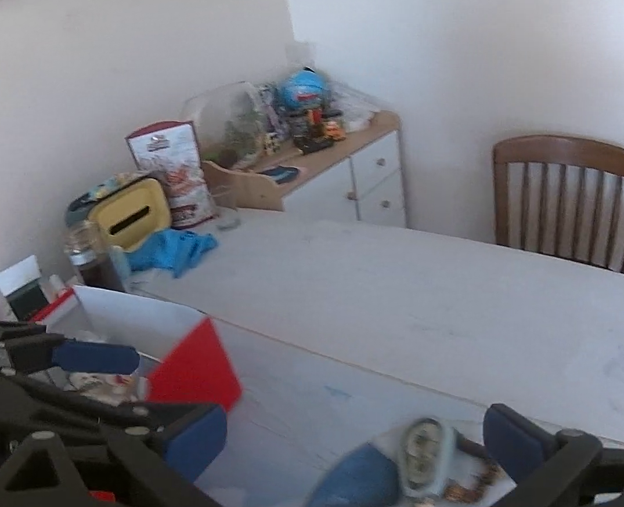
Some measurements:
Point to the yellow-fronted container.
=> (135, 214)
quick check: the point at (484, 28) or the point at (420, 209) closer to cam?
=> The point at (484, 28)
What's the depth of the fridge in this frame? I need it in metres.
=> I can't tell, because I don't see any fridge.
